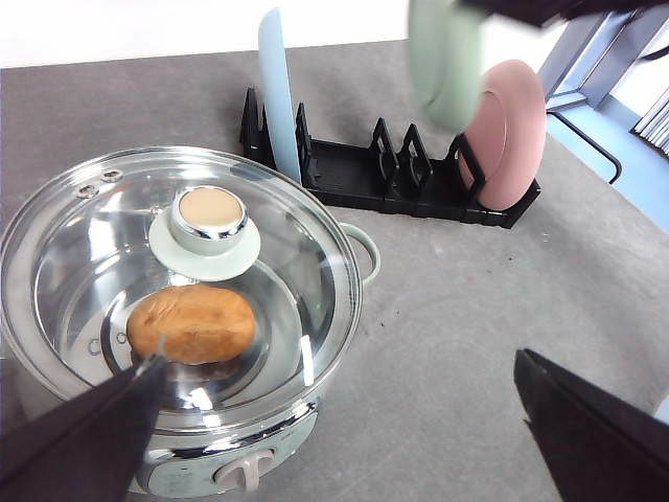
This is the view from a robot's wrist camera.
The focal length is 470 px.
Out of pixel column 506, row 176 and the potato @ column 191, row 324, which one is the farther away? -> Pixel column 506, row 176
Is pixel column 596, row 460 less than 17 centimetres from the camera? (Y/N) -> Y
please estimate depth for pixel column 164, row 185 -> 39.2 centimetres
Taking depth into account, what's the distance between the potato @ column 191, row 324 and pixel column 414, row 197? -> 39.3 centimetres
